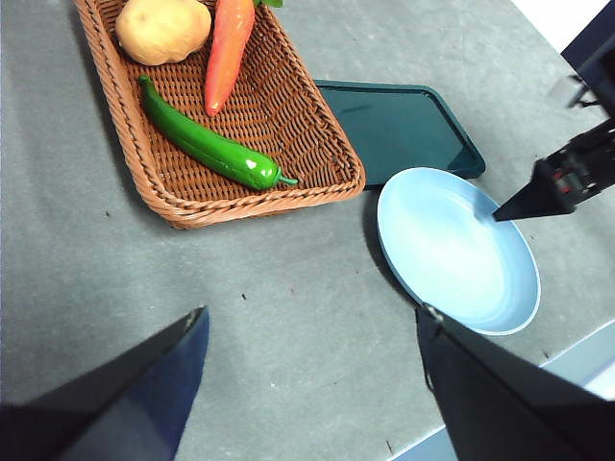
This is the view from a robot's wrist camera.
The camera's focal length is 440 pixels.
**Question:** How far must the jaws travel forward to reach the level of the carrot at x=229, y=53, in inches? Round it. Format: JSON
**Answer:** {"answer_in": 13}

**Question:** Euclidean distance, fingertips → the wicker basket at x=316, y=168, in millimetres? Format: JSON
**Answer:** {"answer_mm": 286}

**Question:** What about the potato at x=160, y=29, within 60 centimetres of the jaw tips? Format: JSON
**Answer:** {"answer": true}

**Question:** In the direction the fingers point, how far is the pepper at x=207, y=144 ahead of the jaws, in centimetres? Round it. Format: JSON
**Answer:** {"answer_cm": 26}

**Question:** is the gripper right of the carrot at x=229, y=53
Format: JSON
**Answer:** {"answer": true}

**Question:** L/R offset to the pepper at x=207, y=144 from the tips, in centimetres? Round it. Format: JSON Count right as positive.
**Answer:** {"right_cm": -9}

